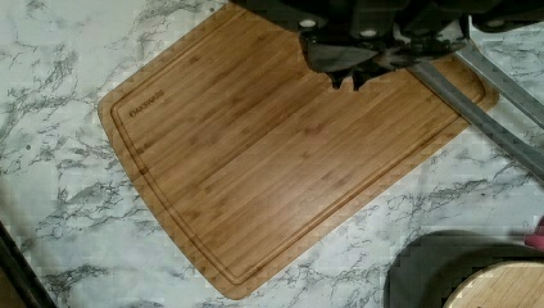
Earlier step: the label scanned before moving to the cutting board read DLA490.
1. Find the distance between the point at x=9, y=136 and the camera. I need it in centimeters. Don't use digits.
Fifty-one centimetres.
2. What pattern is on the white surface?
Grey marble-like veining
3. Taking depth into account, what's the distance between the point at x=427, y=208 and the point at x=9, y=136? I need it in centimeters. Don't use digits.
Fifty-three centimetres.
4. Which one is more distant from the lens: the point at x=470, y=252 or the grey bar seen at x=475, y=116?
The grey bar seen at x=475, y=116.
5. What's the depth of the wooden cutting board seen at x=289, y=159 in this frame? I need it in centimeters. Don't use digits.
Forty-seven centimetres.
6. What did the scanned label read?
The scanned label read DLA490.
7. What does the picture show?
A wooden cutting board lies at an angle on a white marbled surface, with a dark gripper above it and a round dark object with a wooden-looking part at the lower right.
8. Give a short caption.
A wooden cutting board rests on a marble-patterned surface beneath a dark gripper.
